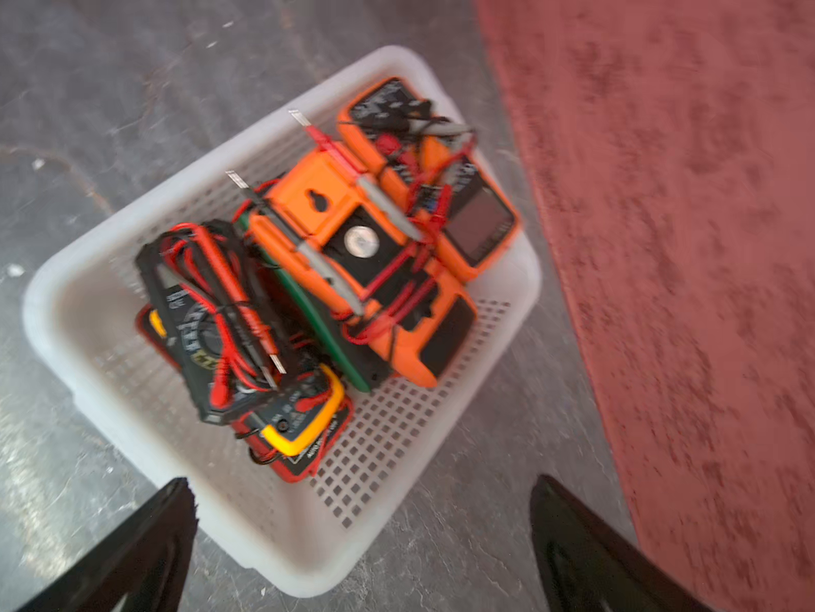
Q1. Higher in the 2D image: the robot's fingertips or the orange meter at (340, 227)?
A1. In the 2D image, the orange meter at (340, 227) appears higher than the robot's fingertips.

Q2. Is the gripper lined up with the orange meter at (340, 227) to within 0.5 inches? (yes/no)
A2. no

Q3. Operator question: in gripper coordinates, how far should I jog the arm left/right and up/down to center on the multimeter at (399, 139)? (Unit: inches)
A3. The alignment correction needed for the multimeter at (399, 139) in the gripper's own frame is 1.2 inches to the right and 2.9 inches up.

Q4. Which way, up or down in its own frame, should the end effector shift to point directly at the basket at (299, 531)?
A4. To aim directly at the basket at (299, 531), the end effector must shift, in its own frame, down.

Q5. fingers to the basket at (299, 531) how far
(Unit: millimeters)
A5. roughly 218 millimeters

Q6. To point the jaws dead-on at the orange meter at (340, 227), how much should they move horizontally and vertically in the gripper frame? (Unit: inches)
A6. Move 0.5 inches to the left and 1.0 inches up.

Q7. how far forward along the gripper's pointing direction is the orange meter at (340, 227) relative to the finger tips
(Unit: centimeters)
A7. Around 16.5 centimeters forward.

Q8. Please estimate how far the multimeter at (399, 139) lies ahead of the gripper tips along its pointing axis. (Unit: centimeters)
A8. The multimeter at (399, 139): 23.1 centimeters.

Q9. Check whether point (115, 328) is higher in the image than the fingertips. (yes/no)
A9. Yes.

